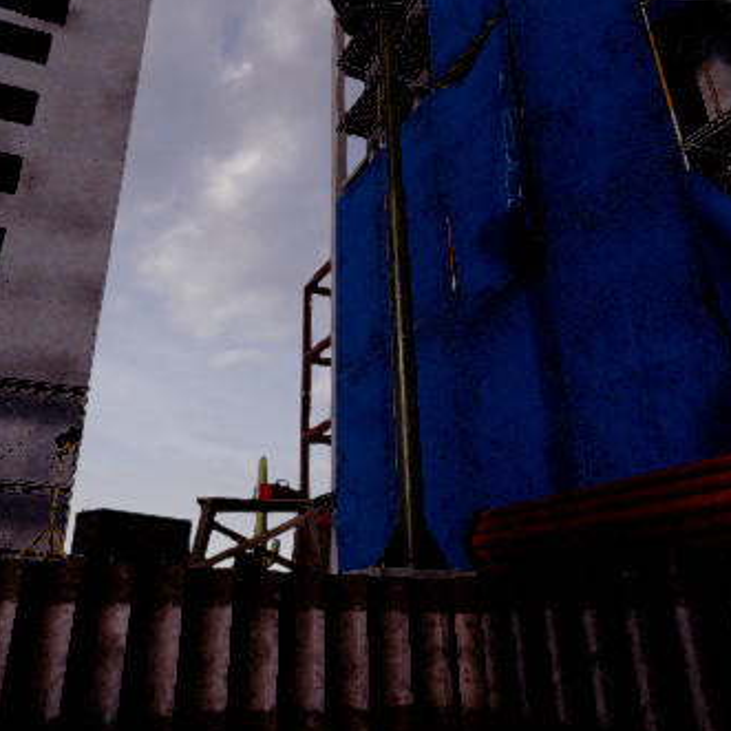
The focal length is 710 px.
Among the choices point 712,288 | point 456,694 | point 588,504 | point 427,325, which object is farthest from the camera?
point 427,325

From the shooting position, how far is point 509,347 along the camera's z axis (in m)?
18.1

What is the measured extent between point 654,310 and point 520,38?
9506 millimetres

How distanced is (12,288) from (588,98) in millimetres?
25186

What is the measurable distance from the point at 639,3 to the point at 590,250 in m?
5.66

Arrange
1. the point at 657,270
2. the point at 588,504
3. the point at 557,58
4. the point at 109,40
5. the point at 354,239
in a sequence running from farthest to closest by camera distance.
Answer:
1. the point at 109,40
2. the point at 354,239
3. the point at 557,58
4. the point at 657,270
5. the point at 588,504

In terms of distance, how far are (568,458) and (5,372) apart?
927 inches

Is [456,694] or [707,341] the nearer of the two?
[456,694]

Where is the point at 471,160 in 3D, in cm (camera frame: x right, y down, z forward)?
(306, -606, 2004)

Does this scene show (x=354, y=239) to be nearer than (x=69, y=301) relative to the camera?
Yes

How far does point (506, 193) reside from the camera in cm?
1814

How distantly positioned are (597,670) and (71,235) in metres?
31.2

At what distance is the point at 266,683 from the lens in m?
7.33

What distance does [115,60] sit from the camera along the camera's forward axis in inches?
1411

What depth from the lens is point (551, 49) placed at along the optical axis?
58.3 ft

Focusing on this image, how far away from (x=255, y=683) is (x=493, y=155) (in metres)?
15.6

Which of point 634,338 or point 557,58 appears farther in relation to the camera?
point 557,58

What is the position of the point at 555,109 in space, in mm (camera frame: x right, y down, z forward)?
(4770, -6535, 17372)

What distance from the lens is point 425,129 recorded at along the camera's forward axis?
2343 cm

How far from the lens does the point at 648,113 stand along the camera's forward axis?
1466 cm

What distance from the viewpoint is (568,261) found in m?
16.4

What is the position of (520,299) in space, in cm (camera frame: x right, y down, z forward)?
(383, -180, 1787)

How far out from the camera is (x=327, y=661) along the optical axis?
7.73 meters
